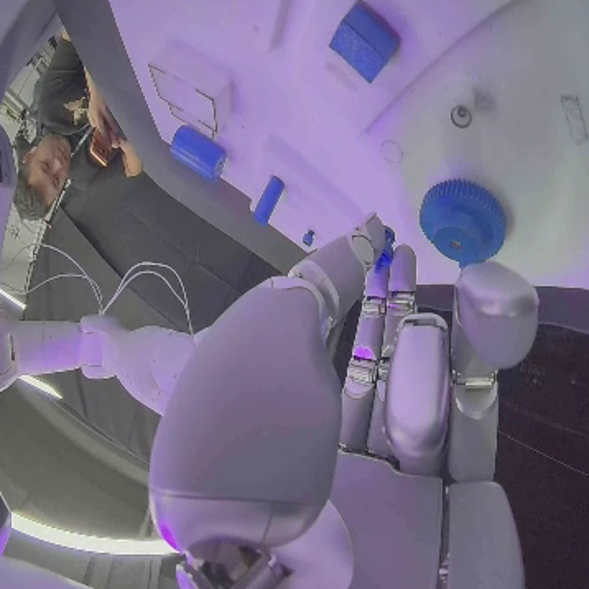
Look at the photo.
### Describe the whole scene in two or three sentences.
A silvery robotic hand reaches toward a pale surface lit with purple light, holding a small blue item at its fingertips. Several blue parts of different shapes are spread out on the surface. At the left, a person in dark clothing is looking down at a handheld device, near a white robotic arm and some thin white cables.

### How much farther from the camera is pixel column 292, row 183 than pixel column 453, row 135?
Roughly 11.5 centimeters.

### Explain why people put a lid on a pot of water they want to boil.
A lid traps heat and steam, so the water boils faster.

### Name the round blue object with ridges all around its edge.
A gear

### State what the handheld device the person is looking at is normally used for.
Calling, messaging and browsing

